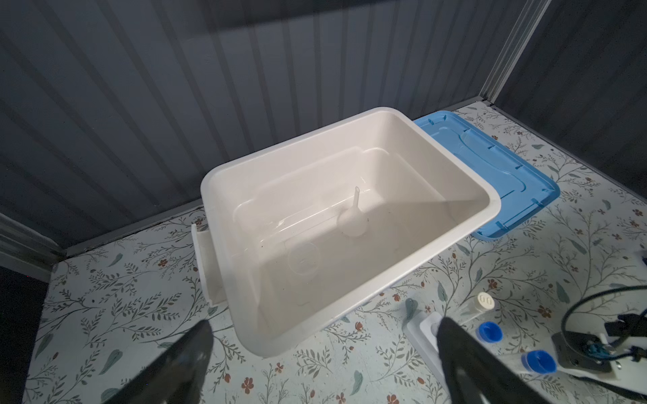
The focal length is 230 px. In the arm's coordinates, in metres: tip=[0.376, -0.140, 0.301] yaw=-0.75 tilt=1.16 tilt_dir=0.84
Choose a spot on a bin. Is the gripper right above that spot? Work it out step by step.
Bin: at (420, 175)
Spot straight below the gripper: (331, 381)
Gap right in the image ≈ 0.154 m
Gap up in the image ≈ 0.243 m
Image right, in the arm's axes = (cos(yaw), sin(yaw)) = (cos(-0.75), sin(-0.75)) = (0.732, -0.682)
Image up, in the arm's axes = (-sin(yaw), cos(yaw)) = (0.682, 0.732)
Move = gap right × image right + gap up × image up = 0.154 × (0.732, -0.682) + 0.243 × (0.682, 0.732) = (0.278, 0.073) m
Goal = tip + move = (0.376, -0.140) + (0.278, 0.073) = (0.654, -0.067) m
Length of the move = √(0.278² + 0.073²) = 0.287 m
Lined up (within 0.02 m)? 0.287 ≥ 0.02, so no
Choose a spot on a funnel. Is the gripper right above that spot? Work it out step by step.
Funnel: at (351, 221)
Spot straight below the gripper: (331, 381)
Gap right in the image ≈ 0.049 m
Gap up in the image ≈ 0.242 m
Image right, in the arm's axes = (cos(yaw), sin(yaw)) = (cos(-0.75), sin(-0.75)) = (0.732, -0.682)
Image up, in the arm's axes = (-sin(yaw), cos(yaw)) = (0.682, 0.732)
Move = gap right × image right + gap up × image up = 0.049 × (0.732, -0.682) + 0.242 × (0.682, 0.732) = (0.201, 0.144) m
Goal = tip + move = (0.376, -0.140) + (0.201, 0.144) = (0.577, 0.004) m
Length of the move = √(0.201² + 0.144²) = 0.247 m
Lined up (within 0.02 m)? 0.247 ≥ 0.02, so no
